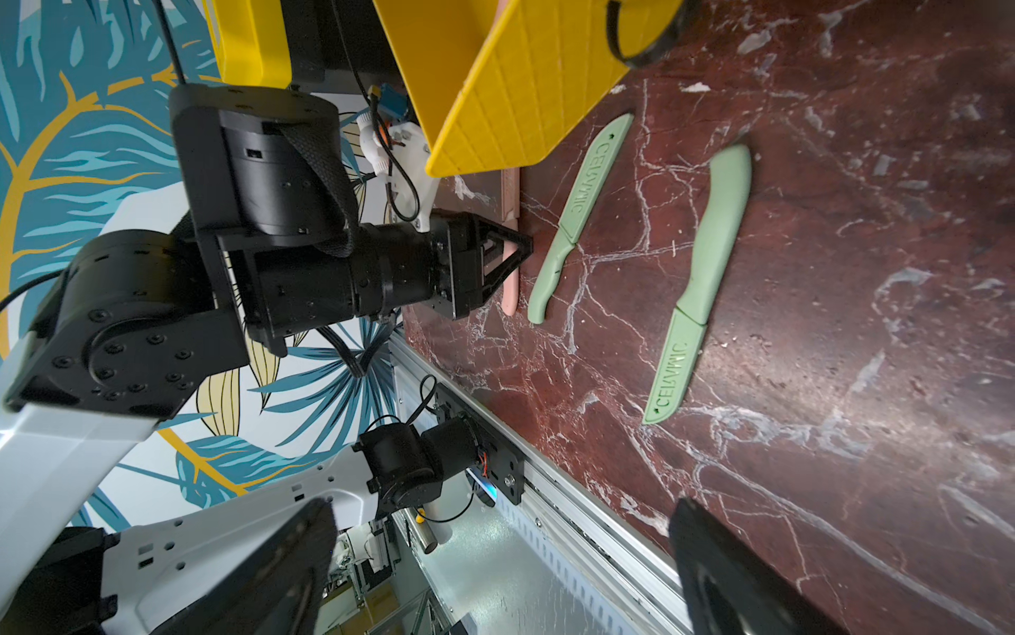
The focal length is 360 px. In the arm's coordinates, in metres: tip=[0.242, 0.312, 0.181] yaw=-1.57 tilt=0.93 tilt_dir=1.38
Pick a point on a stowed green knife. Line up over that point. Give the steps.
Stowed green knife: pixel (731, 164)
Where the gripper would land: (755, 350)
Offset right in the image ≈ -0.022 m
Offset up in the image ≈ 0.089 m
Image right, in the arm's axes = (cos(yaw), sin(yaw)) = (cos(-1.57), sin(-1.57)) = (0.001, -1.000)
Image up, in the arm's axes = (-sin(yaw), cos(yaw)) = (1.000, 0.001)
Move = offset right × image right + offset up × image up = -0.022 × (0.001, -1.000) + 0.089 × (1.000, 0.001) = (0.089, 0.022) m
New position = tip + move = (0.242, 0.312) + (0.089, 0.022) = (0.331, 0.334) m
Length of the move = √(0.089² + 0.022²) = 0.092 m
Lined up to begin with (within 0.02 m)? 0.092 ≥ 0.02, so no
